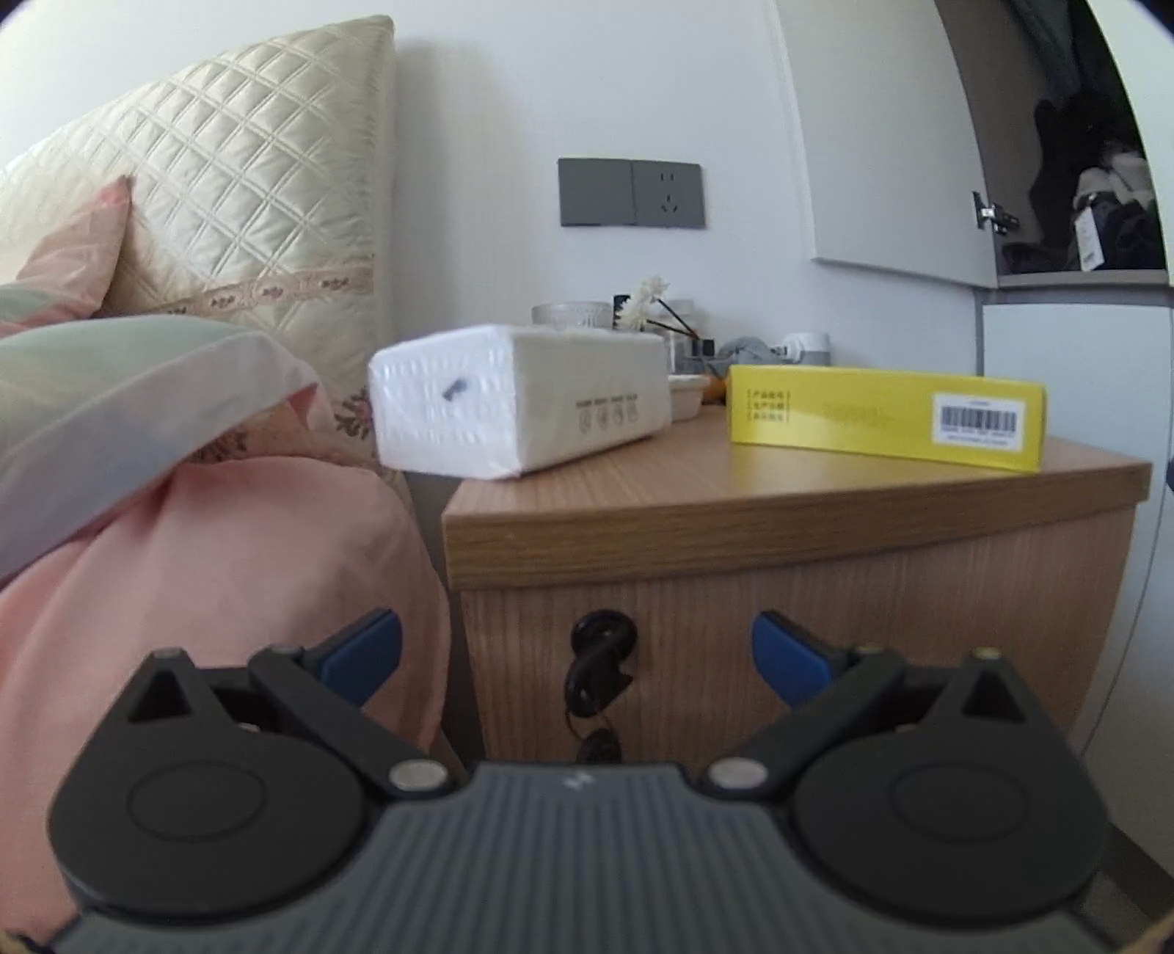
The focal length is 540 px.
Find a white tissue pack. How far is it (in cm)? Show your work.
Location: (483, 402)
Edge pixels: (511, 326), (529, 469)
Span in pixels = √((529 − 511)² + (469 − 326)²) = 144 px
Actual span ≈ 5.3 cm
Depth = focal length × actual span ÷ span in pixels = 540 × 5.3 ÷ 144 = 19.9 cm
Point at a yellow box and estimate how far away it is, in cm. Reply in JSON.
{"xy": [984, 422], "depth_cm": 19.0}
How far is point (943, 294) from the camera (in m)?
0.633
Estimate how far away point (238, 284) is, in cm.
39.4
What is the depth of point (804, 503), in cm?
17.0
